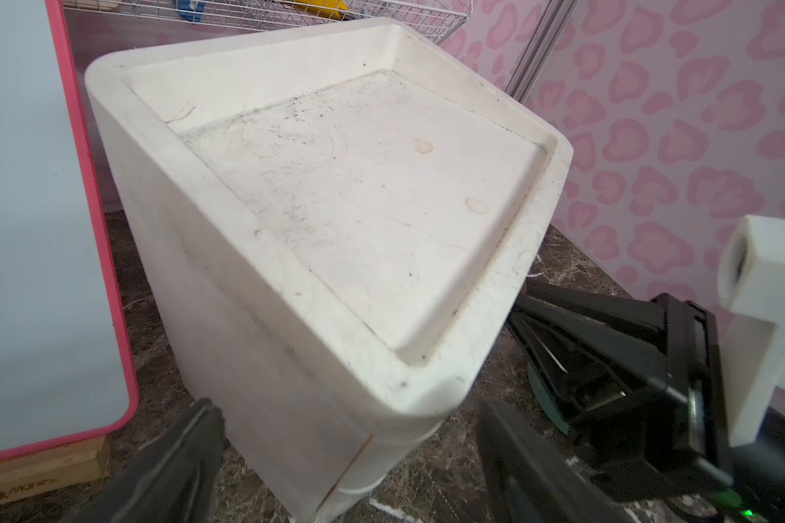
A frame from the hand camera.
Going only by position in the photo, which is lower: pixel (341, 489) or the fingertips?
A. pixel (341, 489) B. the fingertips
A
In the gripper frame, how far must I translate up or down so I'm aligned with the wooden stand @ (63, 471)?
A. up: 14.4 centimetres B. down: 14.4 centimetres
B
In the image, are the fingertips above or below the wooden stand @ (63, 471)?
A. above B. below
A
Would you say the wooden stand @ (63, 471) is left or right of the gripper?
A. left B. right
A
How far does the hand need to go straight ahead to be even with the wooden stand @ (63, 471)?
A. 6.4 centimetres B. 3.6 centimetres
A
